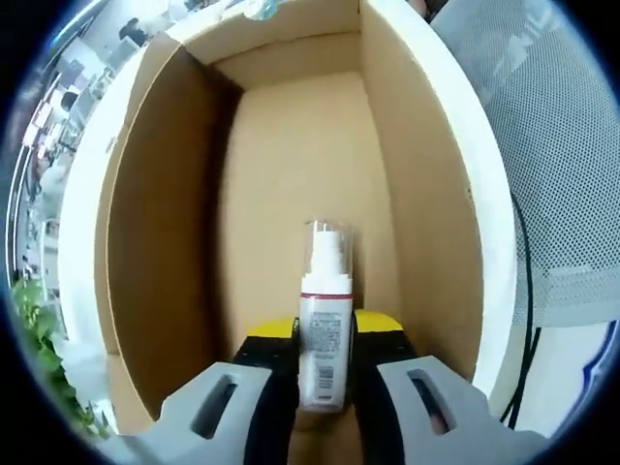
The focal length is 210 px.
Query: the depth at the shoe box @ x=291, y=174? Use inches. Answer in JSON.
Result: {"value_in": 6.1}
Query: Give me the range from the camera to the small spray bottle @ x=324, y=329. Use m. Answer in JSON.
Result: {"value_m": 0.097}
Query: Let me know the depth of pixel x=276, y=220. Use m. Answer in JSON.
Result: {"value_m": 0.150}
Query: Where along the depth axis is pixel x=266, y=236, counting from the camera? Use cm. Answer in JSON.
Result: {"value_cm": 14.9}
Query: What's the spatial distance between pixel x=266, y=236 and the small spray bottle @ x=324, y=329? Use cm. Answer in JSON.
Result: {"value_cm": 8.0}
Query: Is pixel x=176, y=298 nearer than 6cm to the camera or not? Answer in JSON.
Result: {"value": false}
